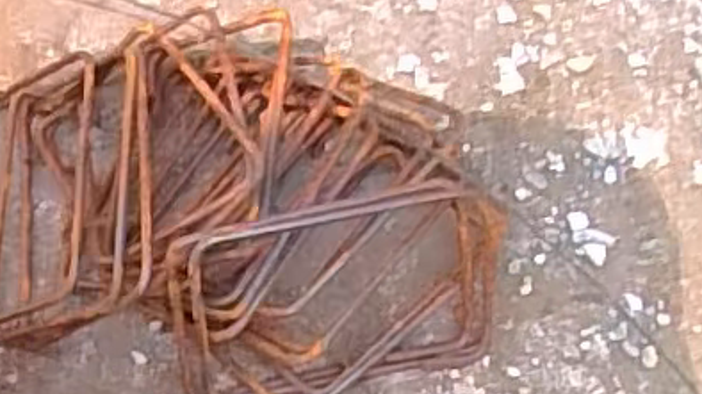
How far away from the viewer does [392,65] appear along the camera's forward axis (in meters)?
0.64

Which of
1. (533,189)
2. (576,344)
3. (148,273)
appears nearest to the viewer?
(148,273)

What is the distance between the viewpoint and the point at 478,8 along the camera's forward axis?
667 millimetres

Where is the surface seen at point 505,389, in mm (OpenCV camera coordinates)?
(77, 97, 531)

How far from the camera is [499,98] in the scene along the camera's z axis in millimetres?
633

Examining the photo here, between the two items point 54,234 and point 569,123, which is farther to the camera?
point 569,123

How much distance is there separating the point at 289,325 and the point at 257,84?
0.14 meters

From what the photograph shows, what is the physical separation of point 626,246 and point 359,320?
152 mm

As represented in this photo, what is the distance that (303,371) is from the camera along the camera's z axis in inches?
20.91

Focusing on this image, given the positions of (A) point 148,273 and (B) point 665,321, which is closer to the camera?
(A) point 148,273

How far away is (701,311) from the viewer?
562 mm

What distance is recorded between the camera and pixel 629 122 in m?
0.63

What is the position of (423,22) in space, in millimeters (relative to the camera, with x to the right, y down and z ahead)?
(43, -106, 660)

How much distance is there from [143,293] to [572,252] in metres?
0.23

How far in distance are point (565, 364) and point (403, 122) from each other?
0.16m

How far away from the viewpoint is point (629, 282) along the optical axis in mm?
570

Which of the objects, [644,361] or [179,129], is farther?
[179,129]

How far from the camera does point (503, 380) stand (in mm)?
534

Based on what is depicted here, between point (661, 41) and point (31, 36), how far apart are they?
38.0cm

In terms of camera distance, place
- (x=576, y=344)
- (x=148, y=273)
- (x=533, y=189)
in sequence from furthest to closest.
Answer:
(x=533, y=189), (x=576, y=344), (x=148, y=273)

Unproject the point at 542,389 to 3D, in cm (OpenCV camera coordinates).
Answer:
(9.6, 9.7, 53.3)

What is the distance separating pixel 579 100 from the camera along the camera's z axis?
634 mm

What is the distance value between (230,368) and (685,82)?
1.050 ft
